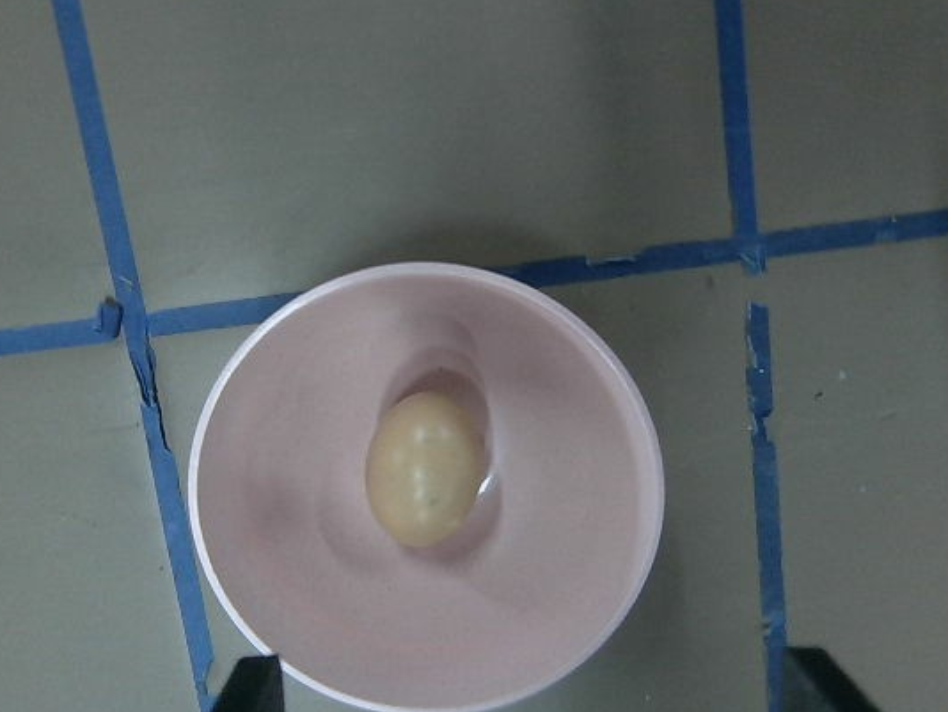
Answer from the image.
Tell me whether the egg is above or below the gripper axis in the wrist view, and how far. [millimetres] Use a full sentence. The gripper-frame vertical offset from the gripper line to the egg comes out to 15 millimetres up.
hmm, the egg... left of my hand or right? Use a full sentence. For alignment with the egg, the direction of travel is left.
gripper to the pink bowl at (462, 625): go left or go right? Use a full sentence. Relative to the gripper, the pink bowl is on the left.
If the hand keeps moving straight where it points, how far until the fingertips are level with the egg? [millimetres] Use a full sentence. The forward offset of the egg from the gripper's fingertips along the tool axis is 132 millimetres.
I'd like the distance from the camera to the pink bowl. [millimetres] Use a full sentence. The pink bowl is at a depth of 303 millimetres.
